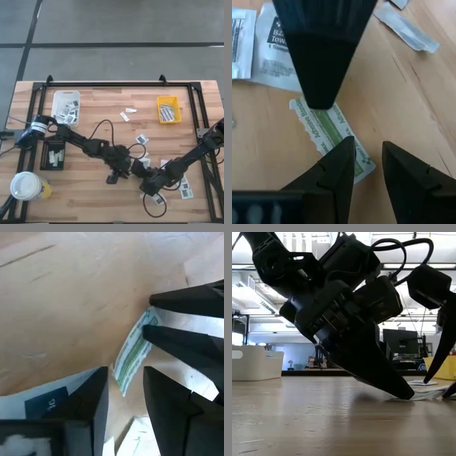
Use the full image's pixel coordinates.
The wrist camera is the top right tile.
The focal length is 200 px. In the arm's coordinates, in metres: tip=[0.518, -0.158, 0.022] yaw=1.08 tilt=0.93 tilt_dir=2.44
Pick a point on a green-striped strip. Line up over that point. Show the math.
Green-striped strip: at (332, 132)
Going straight down, the gripper lands at: (365, 148)
Gap right in the picture ≈ -0.019 m
Gap up in the picture ≈ 0.007 m
Picture right, in the arm's axes = (cos(yaw), sin(yaw)) = (cos(1.08), sin(1.08)) = (0.471, 0.882)
Picture up, in the arm's axes = (-sin(yaw), cos(yaw)) = (-0.882, 0.471)
Move = gap right × picture right + gap up × picture up = -0.019 × (0.471, 0.882) + 0.007 × (-0.882, 0.471) = (-0.015, -0.013) m
Target = tip + move = (0.518, -0.158) + (-0.015, -0.013) = (0.503, -0.171) m
Distance to move = √((-0.015)² + (-0.013)²) = 0.01985 m
Lined up before the move (within 0.02 m)? 0.01985 < 0.02, so yes
